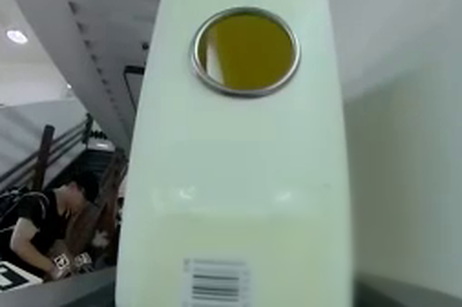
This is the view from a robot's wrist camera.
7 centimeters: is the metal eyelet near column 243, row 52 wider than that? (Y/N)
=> N
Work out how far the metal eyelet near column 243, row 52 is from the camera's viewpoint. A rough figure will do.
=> around 10 centimeters
